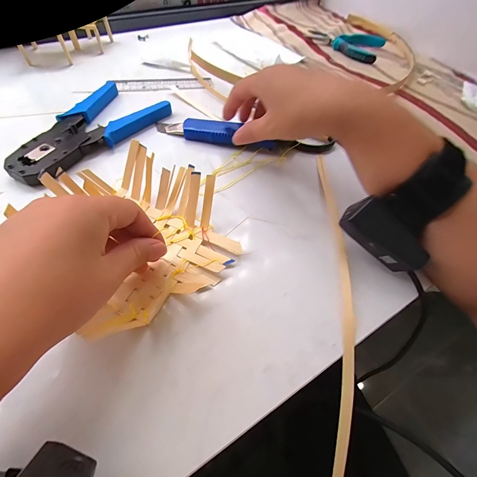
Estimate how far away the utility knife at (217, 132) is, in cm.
33.8
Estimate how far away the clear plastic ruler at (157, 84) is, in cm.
41.2
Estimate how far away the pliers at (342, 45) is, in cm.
53.2
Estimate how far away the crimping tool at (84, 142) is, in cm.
32.9
